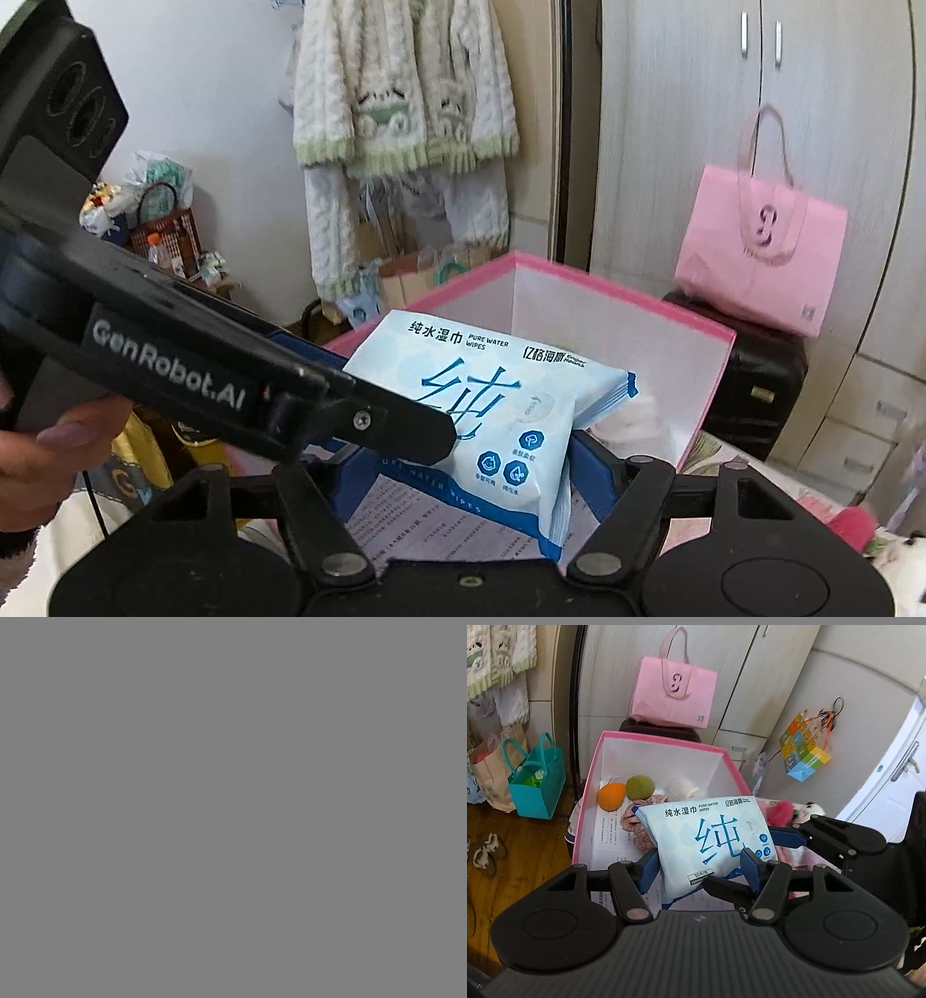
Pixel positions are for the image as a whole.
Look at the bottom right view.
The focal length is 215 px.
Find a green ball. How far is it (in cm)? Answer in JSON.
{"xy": [640, 787], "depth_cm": 32.7}
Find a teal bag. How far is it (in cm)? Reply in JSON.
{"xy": [539, 780], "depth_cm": 70.8}
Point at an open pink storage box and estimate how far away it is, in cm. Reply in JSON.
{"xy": [665, 760], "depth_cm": 33.8}
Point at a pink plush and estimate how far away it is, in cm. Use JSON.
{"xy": [781, 812], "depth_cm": 40.0}
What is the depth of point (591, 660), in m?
0.64
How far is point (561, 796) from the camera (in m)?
0.99
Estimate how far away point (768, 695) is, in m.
0.98
